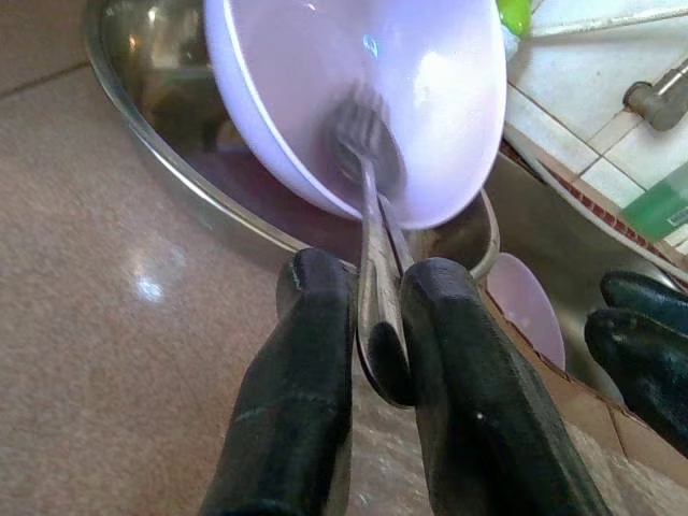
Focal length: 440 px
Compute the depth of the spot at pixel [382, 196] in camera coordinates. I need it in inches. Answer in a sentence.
From the viewpoint of this photo, the spot at pixel [382, 196] is 6.8 in away.
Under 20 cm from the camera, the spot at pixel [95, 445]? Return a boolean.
True
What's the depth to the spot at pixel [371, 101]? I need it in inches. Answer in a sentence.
Relative to the camera, the spot at pixel [371, 101] sits at a depth of 8.7 in.
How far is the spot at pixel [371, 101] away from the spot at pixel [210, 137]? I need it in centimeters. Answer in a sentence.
The actual distance between the spot at pixel [371, 101] and the spot at pixel [210, 137] is close to 8.6 cm.
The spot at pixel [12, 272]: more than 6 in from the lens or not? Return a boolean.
False
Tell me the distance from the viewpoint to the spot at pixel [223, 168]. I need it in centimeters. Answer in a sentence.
The spot at pixel [223, 168] appears at a camera distance of 17.3 cm.
